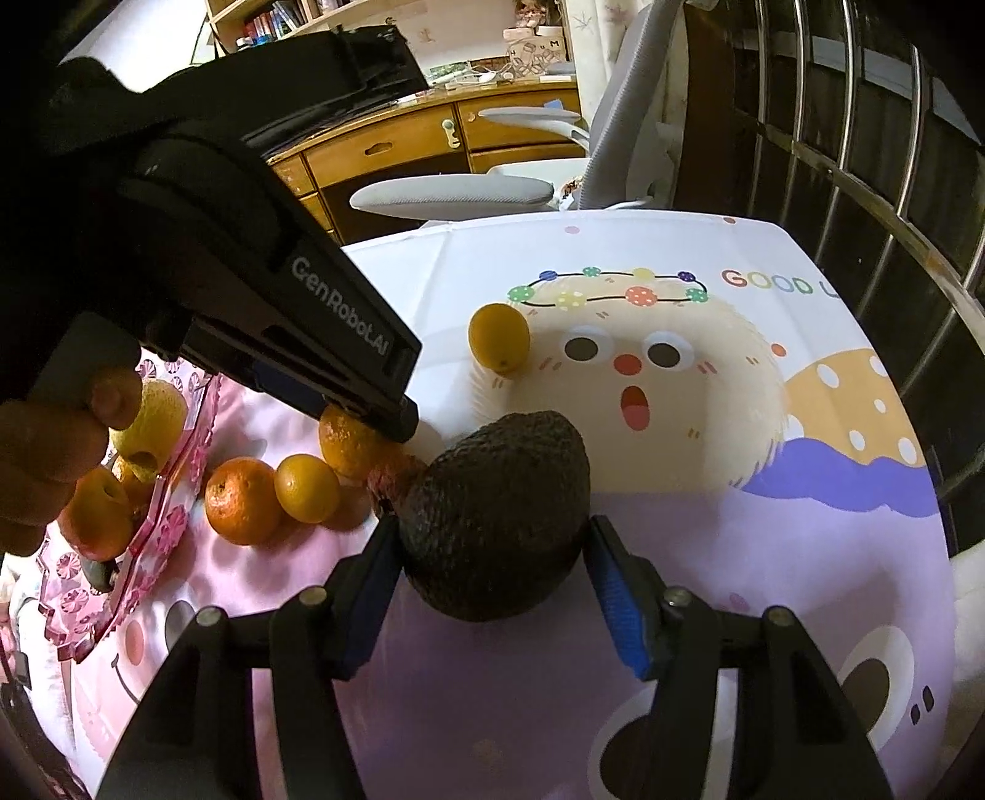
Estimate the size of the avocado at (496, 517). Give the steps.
Actual size ~ 6.0 cm
Opposite edges: (486, 425), (508, 617)
Size in pixels = sqrt((508 - 486)**2 + (617 - 425)**2) = 193 px
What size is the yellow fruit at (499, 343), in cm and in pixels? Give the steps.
Actual size ~ 3.5 cm
Opposite edges: (499, 303), (499, 373)
Size in pixels = 373 - 303 = 70 px
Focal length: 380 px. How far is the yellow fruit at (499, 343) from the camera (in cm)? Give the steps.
Distance = focal length * actual size / size in pixels = 380 * 3.5 / 70 = 19.0 cm
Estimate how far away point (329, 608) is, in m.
0.073
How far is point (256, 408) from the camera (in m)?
0.220
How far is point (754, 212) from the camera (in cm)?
47.8
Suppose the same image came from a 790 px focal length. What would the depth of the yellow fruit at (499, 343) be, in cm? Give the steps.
Distance = focal length * actual size / size in pixels = 790 * 3.5 / 70 = 39.5 cm
